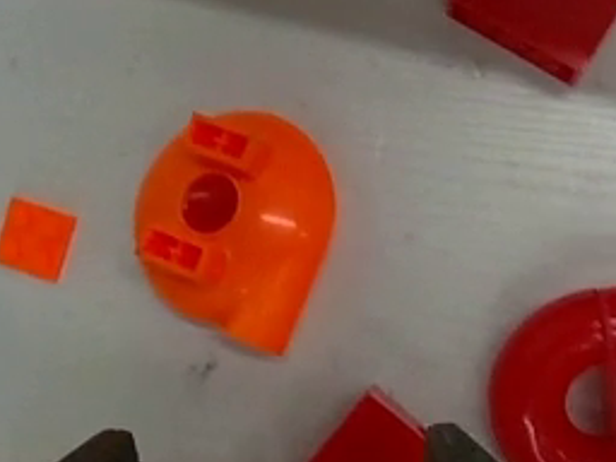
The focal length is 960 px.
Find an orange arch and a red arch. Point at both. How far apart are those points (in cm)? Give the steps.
Orange arch: pixel (239, 229), depth ≈ 19.4 cm
Red arch: pixel (609, 403), depth ≈ 18.8 cm
Offset across the image ≈ 8.1 cm
Depth offset = 19.4 - 18.8 = 0.6 cm
Straight-line distance = √(offset across the image² + depth offset²) = √(8.1² + 0.6²) = 8.1 cm
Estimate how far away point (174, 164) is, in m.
0.20
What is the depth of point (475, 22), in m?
0.20
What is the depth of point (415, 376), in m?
0.21
